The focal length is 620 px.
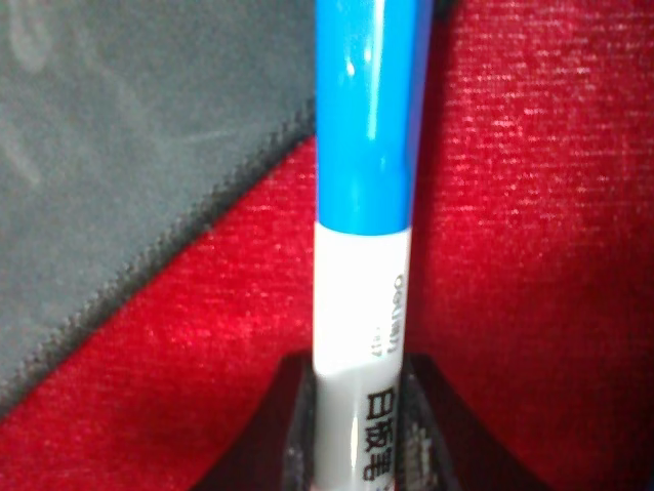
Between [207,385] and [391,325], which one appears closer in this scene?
[391,325]

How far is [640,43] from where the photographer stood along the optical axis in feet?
0.333

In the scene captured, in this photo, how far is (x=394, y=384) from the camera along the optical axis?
0.337 ft

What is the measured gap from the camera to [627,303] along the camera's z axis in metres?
0.116

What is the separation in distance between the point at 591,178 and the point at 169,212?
0.237 ft

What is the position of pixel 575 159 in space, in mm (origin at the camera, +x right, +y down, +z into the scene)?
(42, -15, 107)

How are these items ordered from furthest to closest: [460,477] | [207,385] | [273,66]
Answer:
[207,385] > [273,66] > [460,477]

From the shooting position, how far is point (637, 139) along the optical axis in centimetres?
10.6

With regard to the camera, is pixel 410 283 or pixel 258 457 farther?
pixel 410 283

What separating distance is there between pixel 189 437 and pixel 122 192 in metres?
0.051

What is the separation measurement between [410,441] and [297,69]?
5.8 cm

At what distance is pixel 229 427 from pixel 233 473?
48 mm

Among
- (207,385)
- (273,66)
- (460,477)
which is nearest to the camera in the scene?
(460,477)

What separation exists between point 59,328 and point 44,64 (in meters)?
0.045

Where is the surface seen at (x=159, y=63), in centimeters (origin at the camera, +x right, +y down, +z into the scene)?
(-2.6, -2.8, 9.7)

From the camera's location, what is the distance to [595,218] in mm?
111

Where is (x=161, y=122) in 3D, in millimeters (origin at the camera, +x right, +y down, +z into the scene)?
(-26, -19, 100)

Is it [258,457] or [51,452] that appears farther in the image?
[51,452]

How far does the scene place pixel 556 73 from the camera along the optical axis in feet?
0.336

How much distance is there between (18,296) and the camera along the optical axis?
0.109 metres

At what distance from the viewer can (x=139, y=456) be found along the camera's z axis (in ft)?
0.412

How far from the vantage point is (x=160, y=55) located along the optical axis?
96 mm
